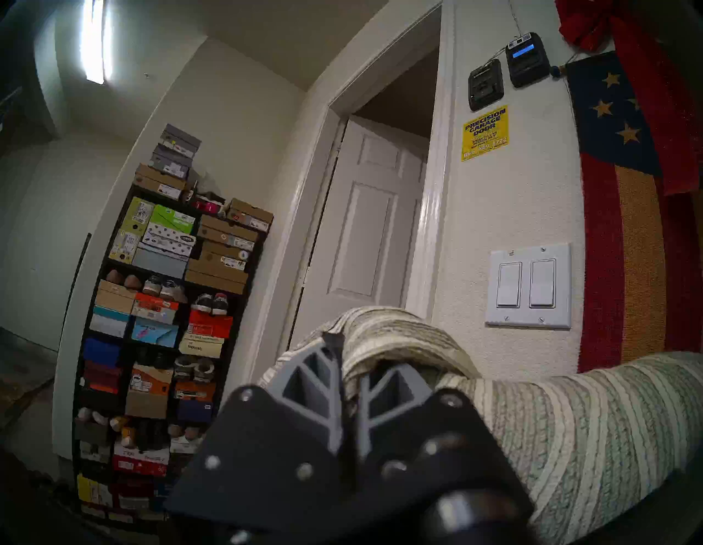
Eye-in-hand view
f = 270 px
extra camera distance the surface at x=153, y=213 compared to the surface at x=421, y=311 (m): 0.730
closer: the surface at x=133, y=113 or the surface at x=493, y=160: surface at x=493, y=160
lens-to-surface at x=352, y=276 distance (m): 1.264
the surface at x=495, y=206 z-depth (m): 0.428
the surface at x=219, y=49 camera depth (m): 1.698
